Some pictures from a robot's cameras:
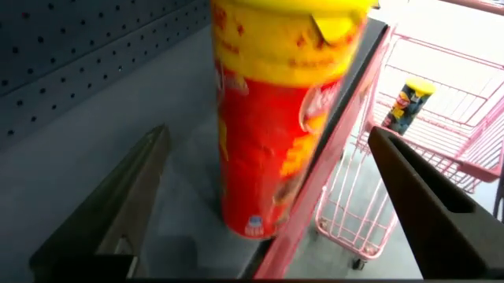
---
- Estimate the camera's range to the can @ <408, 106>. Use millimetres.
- 630 millimetres
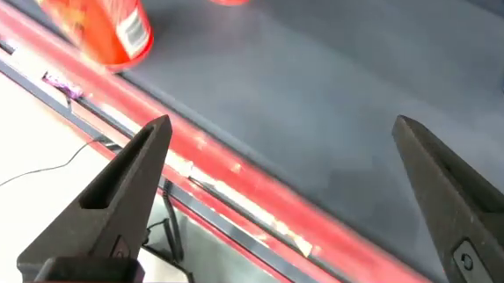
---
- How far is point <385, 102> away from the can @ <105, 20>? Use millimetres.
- 232 millimetres
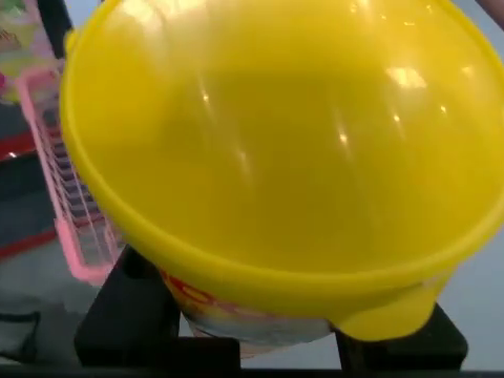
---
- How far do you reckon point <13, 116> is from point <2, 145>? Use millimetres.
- 63 millimetres
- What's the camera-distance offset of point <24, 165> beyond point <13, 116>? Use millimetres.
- 339 millimetres
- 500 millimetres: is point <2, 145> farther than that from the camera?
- yes
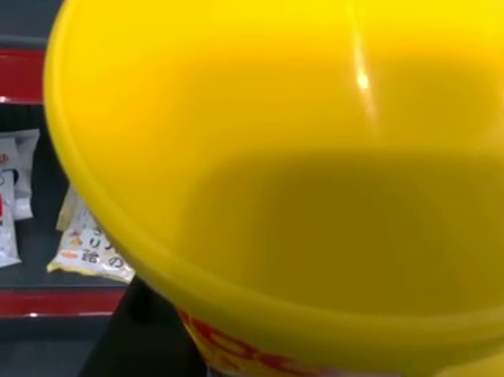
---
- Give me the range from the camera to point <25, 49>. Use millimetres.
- 353 millimetres
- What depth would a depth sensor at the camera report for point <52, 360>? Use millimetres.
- 981 millimetres
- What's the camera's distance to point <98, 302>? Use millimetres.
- 685 millimetres
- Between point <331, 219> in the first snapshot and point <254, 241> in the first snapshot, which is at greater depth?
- point <331, 219> in the first snapshot
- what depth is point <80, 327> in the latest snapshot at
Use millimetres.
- 1023 millimetres
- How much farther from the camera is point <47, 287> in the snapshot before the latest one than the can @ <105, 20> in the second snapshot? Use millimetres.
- 769 millimetres
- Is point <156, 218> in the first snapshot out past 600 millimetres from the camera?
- no
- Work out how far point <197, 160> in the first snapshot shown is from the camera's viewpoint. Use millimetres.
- 281 millimetres
